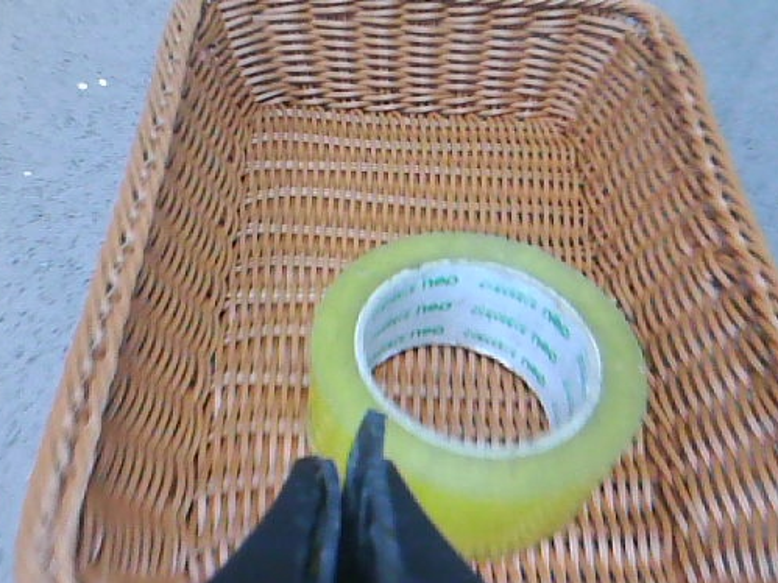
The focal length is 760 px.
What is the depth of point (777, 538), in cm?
23.8
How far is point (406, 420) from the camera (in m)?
0.231
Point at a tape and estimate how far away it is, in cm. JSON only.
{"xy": [487, 295], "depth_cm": 28.2}
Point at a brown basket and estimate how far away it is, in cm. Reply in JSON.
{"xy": [317, 131], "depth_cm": 40.0}
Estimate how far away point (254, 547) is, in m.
0.090
